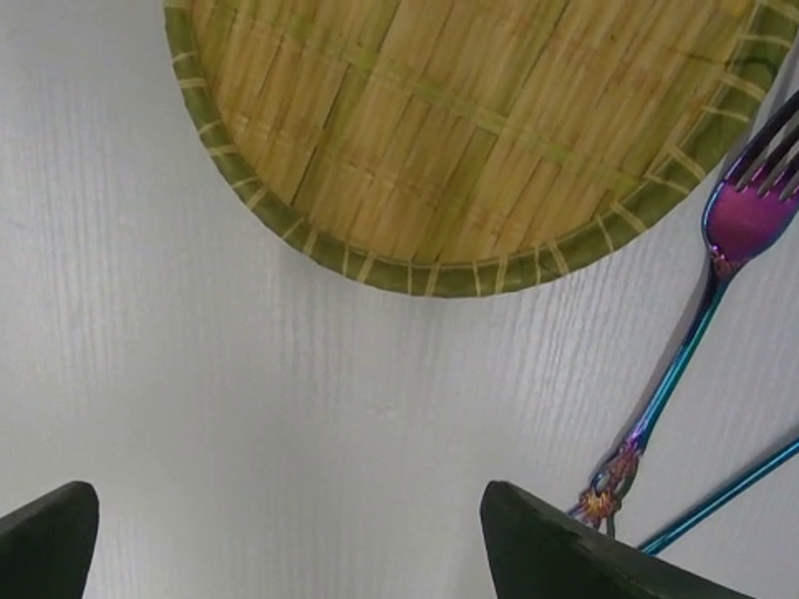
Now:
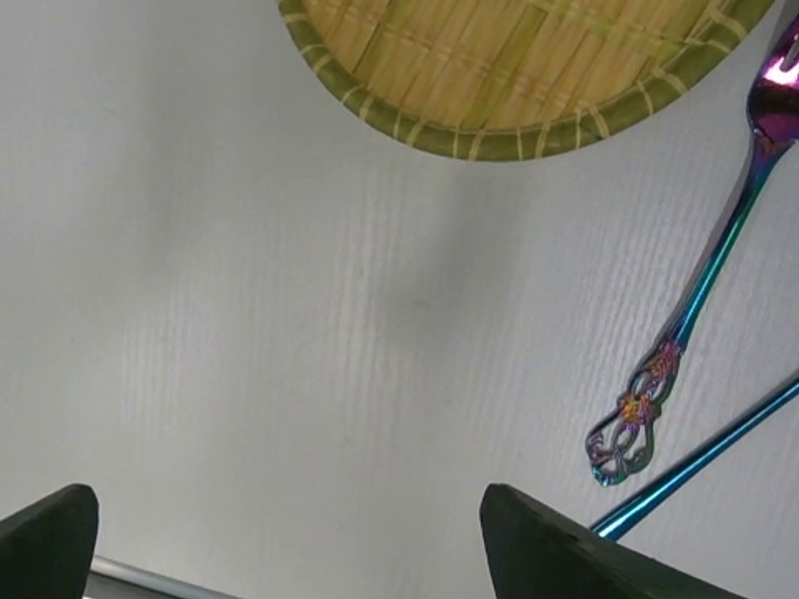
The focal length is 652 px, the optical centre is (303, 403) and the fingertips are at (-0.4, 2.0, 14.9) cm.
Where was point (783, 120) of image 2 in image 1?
[738, 238]
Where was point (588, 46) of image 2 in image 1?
[543, 175]
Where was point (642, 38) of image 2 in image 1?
[599, 170]
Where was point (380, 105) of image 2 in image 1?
[325, 240]
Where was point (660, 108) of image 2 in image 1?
[620, 246]
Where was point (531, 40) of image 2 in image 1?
[482, 166]
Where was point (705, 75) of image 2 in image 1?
[664, 215]
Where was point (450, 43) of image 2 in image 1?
[394, 169]
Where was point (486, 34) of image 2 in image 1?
[433, 158]
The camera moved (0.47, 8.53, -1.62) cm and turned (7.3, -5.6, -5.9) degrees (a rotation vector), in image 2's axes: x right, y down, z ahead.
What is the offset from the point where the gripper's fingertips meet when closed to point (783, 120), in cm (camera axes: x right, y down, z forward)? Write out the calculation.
In image 1: (738, 238)
Lens distortion: small
Without the rotation = (738, 238) rotated by (-7.3, 5.6, 5.9) degrees = (838, 366)
Shift in y = 366 - 120 = 246 px
Pixels from centre = 366 - 403 = -37 px
Depth = (focal length * move down - pixels from centre * move ahead) / shift = (652 * 8.53 - (-37) * (-1.62)) / 246 = (5561.56 - 59.94) / 246 = 5501.62 / 246 = 22.4 cm
Right of the camera ≈ 16.8 cm
Down from the camera ≈ -9.9 cm
From the fingertips = (right, down, depth) - fingertips = (16.8, -9.9, 22.4) - (-0.4, 2.0, 14.9) = (17.2, -11.9, 7.5) cm
Between the fingers? no
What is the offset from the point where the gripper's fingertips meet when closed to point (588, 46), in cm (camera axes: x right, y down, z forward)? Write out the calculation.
In image 1: (543, 175)
Lens distortion: small
Without the rotation = (543, 175) rotated by (-7.3, 5.6, 5.9) degrees = (627, 286)
Shift in y = 286 - 46 = 240 px
Pixels from centre = 286 - 403 = -117 px
Depth = (focal length * move down - pixels from centre * move ahead) / shift = (652 * 8.53 - (-117) * (-1.62)) / 240 = (5561.56 - 189.54) / 240 = 5372.02 / 240 = 22.4 cm
Right of the camera ≈ 10.0 cm
Down from the camera ≈ -12.4 cm
From the fingertips = (right, down, depth) - fingertips = (10.0, -12.4, 22.4) - (-0.4, 2.0, 14.9) = (10.4, -14.4, 7.5) cm
Between the fingers? no
